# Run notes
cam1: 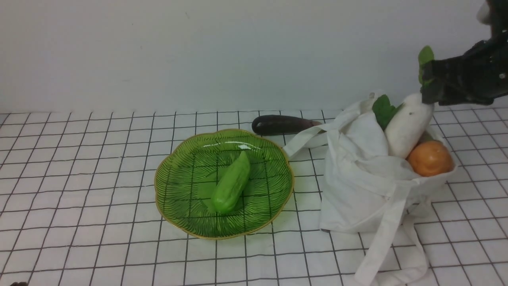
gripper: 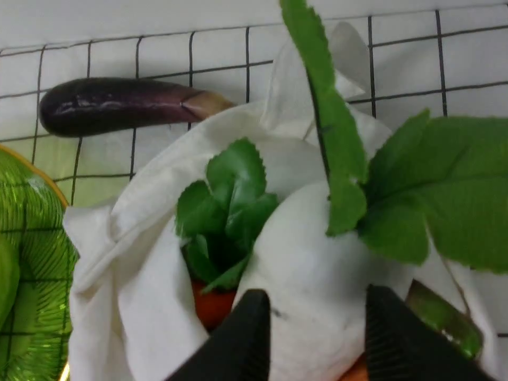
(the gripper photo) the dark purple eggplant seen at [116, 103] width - 1.4 in
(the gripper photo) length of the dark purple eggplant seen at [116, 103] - 5.3 in
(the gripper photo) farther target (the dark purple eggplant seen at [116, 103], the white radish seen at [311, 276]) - The dark purple eggplant
